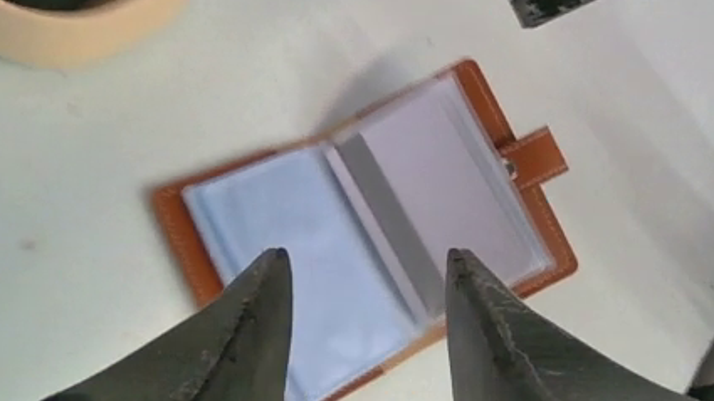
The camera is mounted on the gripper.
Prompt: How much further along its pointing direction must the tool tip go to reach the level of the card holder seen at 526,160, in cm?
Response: 11.2 cm

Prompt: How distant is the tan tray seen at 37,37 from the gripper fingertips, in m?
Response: 0.170 m

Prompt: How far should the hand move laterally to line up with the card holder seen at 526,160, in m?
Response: right: 0.064 m

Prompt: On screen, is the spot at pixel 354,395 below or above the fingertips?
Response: below

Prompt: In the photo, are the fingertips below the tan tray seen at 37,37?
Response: yes

